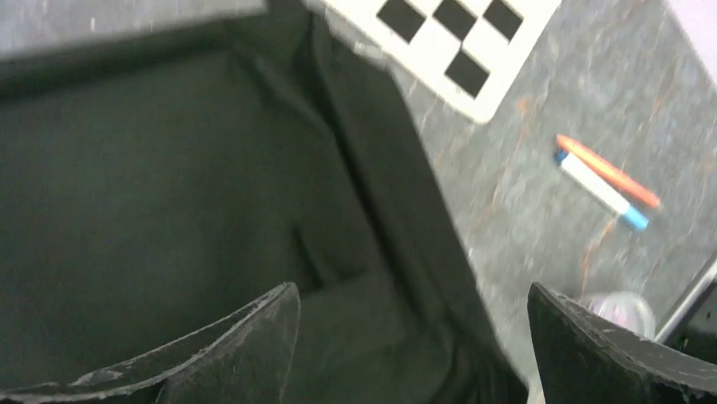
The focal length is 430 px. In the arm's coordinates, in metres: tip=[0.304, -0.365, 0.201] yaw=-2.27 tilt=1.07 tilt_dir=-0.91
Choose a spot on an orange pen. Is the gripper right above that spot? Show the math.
Orange pen: at (607, 171)
Where the gripper would land: (343, 299)
Error right in the picture ≈ 0.271 m
Error up in the picture ≈ 0.125 m
Picture right, in the arm's axes = (cos(yaw), sin(yaw)) = (cos(-2.27), sin(-2.27)) = (-0.644, -0.765)
Picture up, in the arm's axes = (-sin(yaw), cos(yaw)) = (0.765, -0.644)
Move = error right × picture right + error up × picture up = 0.271 × (-0.644, -0.765) + 0.125 × (0.765, -0.644) = (-0.079, -0.288) m
New position = tip + move = (0.304, -0.365) + (-0.079, -0.288) = (0.225, -0.653) m
Length of the move = √((-0.079)² + (-0.288)²) = 0.299 m
Lined up (within 0.02 m)? 0.299 ≥ 0.02, so no
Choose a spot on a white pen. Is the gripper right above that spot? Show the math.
White pen: at (581, 173)
Where the gripper would land: (343, 299)
Error right in the picture ≈ 0.239 m
Error up in the picture ≈ 0.120 m
Picture right, in the arm's axes = (cos(yaw), sin(yaw)) = (cos(-2.27), sin(-2.27)) = (-0.644, -0.765)
Picture up, in the arm's axes = (-sin(yaw), cos(yaw)) = (0.765, -0.644)
Move = error right × picture right + error up × picture up = 0.239 × (-0.644, -0.765) + 0.120 × (0.765, -0.644) = (-0.062, -0.260) m
New position = tip + move = (0.304, -0.365) + (-0.062, -0.260) = (0.242, -0.625) m
Length of the move = √((-0.062)² + (-0.260)²) = 0.267 m
Lined up (within 0.02 m)? 0.267 ≥ 0.02, so no
